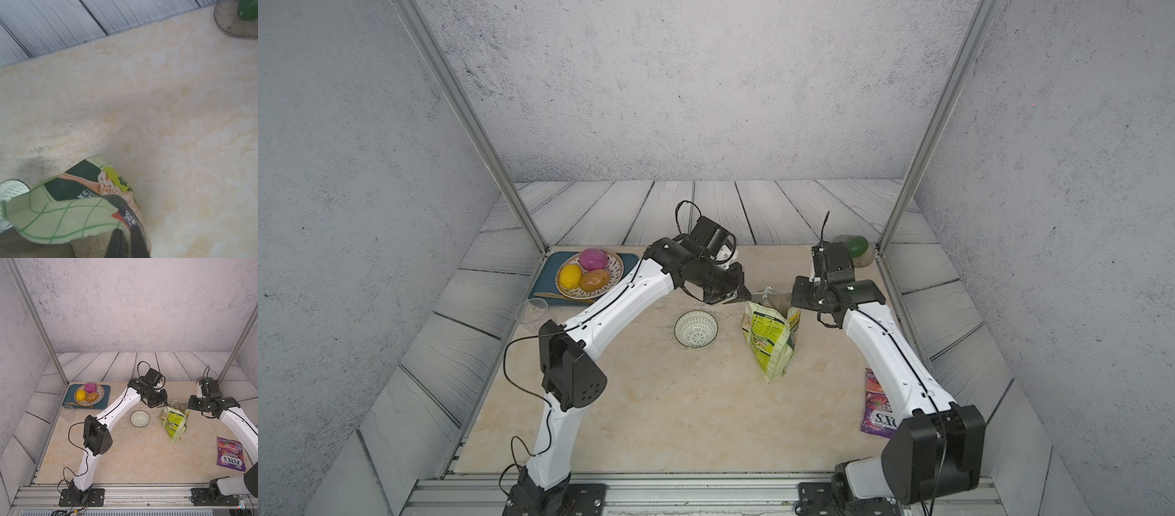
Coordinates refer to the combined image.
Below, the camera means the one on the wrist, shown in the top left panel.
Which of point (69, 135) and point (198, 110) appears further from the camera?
point (69, 135)

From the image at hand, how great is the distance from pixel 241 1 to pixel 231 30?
1.68 inches

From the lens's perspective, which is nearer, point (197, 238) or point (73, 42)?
point (197, 238)

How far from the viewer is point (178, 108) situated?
310 mm

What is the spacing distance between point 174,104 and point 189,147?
8.4cm

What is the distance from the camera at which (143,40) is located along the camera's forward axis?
0.37 metres

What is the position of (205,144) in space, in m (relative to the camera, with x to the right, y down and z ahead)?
(0.137, 0.027, 0.281)

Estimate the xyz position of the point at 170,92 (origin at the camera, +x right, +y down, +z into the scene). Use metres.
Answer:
(0.084, -0.069, 0.323)

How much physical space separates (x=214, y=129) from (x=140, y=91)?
0.16m

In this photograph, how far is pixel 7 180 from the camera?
304 millimetres

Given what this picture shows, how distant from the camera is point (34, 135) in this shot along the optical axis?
37.6 cm

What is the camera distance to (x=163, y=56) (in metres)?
0.35

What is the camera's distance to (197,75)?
31.8cm

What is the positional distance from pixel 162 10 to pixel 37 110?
364mm

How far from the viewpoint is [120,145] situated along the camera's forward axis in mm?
320

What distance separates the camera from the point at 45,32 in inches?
15.81

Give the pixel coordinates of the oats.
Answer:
(93, 242)

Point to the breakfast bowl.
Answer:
[5,191]

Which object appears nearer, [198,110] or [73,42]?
[198,110]
